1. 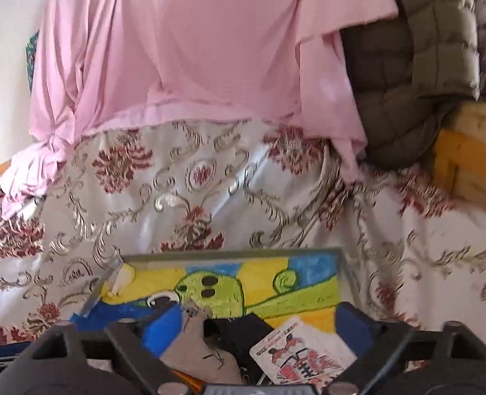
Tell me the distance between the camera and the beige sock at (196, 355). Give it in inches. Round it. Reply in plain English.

Relative to the camera, the beige sock at (196, 355) sits at a depth of 8 inches.

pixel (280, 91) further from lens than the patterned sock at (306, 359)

yes

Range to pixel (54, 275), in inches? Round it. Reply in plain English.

The distance between the lens and pixel (54, 275) is 16 inches.

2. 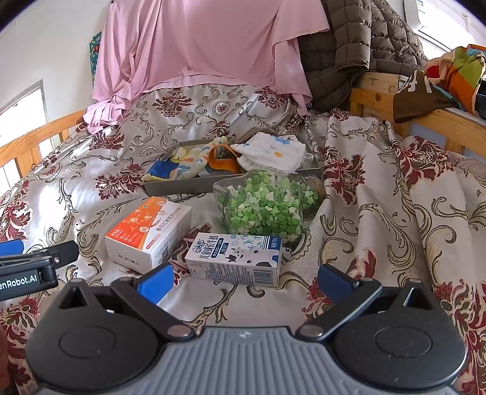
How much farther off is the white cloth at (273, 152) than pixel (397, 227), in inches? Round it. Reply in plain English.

The depth of the white cloth at (273, 152) minus the depth of pixel (397, 227) comes out to 5 inches.

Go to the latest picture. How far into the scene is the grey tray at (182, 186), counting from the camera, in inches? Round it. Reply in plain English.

The scene depth at the grey tray at (182, 186) is 16 inches.

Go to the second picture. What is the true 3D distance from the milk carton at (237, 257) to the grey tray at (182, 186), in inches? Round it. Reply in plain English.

Going straight from the milk carton at (237, 257) to the grey tray at (182, 186) covers 9 inches.

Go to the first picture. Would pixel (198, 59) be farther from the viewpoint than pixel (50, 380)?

yes

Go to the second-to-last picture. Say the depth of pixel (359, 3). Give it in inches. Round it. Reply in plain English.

The scene depth at pixel (359, 3) is 19 inches.

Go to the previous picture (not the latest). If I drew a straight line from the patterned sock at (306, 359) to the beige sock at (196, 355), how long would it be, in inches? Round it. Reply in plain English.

The segment joining the patterned sock at (306, 359) and the beige sock at (196, 355) has a length of 4 inches.

